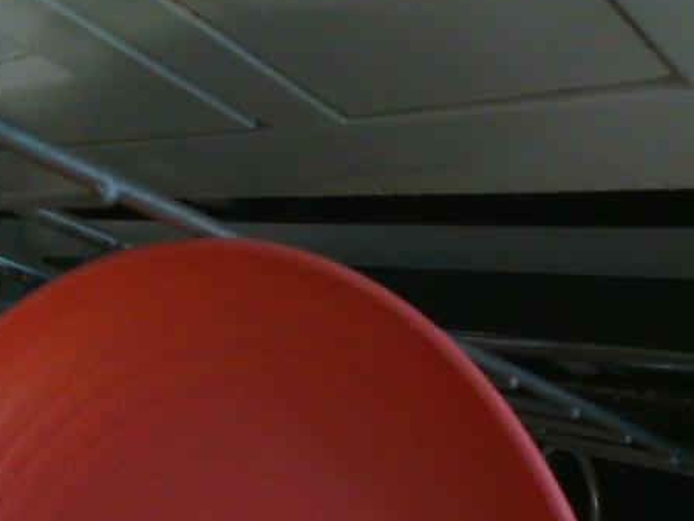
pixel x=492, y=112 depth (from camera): 29.1cm
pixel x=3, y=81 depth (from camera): 40.2cm
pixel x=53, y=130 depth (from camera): 45.3cm
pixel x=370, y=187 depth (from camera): 40.3cm
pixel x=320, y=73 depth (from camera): 30.3cm
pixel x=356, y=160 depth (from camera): 37.5cm
